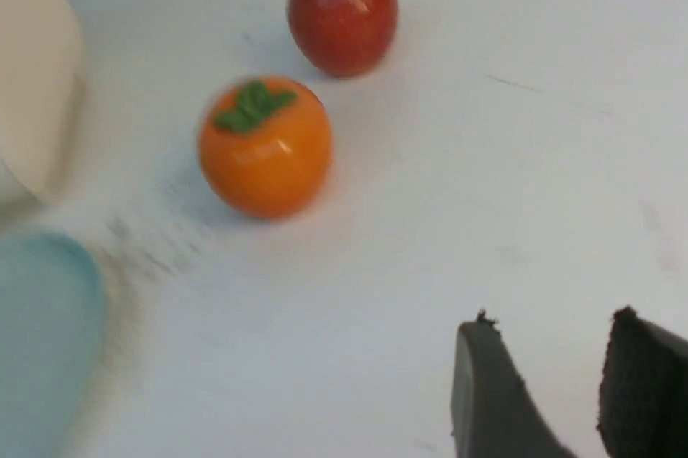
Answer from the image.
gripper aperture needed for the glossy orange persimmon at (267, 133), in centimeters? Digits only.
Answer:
7.8
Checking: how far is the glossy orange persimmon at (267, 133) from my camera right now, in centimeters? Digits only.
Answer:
35.9
